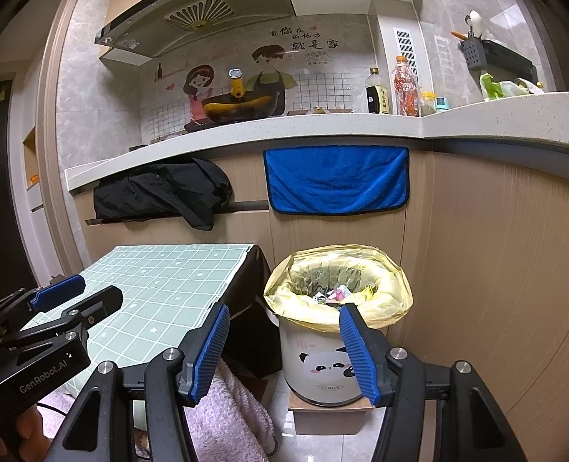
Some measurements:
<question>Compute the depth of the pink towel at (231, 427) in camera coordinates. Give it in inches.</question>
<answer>Close to 9.4 inches.</answer>
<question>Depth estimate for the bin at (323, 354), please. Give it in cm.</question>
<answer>It's 36.8 centimetres away.</answer>
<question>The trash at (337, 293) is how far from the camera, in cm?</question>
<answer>Approximately 48.8 centimetres.</answer>
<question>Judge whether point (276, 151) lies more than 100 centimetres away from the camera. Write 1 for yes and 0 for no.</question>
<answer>0</answer>
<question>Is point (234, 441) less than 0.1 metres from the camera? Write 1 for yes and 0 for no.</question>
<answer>0</answer>
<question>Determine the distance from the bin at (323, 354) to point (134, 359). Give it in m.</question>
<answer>Looks like 0.319 metres.</answer>
